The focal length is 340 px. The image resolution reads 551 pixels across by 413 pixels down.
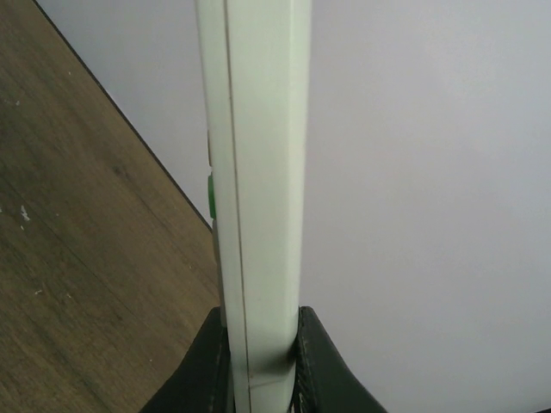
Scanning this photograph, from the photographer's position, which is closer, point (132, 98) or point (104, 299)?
point (104, 299)

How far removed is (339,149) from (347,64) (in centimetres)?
11.8

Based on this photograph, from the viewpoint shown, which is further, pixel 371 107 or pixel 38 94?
pixel 371 107

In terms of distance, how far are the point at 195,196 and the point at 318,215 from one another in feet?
0.681

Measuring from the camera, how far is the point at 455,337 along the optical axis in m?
0.584

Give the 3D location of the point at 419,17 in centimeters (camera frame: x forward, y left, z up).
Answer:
(43.4, -19.0, 24.6)

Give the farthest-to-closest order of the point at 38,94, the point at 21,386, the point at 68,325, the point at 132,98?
1. the point at 132,98
2. the point at 38,94
3. the point at 68,325
4. the point at 21,386

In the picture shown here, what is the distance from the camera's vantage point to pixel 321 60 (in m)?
0.468

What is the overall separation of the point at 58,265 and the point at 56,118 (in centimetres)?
18.8

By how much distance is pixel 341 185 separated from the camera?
523 millimetres

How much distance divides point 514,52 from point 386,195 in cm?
24.6

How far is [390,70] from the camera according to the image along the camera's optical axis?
459 mm

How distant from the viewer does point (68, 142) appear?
0.375 meters

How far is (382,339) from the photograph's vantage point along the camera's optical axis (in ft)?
1.986

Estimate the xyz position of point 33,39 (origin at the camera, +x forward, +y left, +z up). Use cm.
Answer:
(41.8, 30.2, 21.0)

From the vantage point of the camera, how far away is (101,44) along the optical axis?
0.506 m

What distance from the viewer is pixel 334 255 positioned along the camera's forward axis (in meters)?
0.564

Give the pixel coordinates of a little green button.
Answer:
(211, 195)
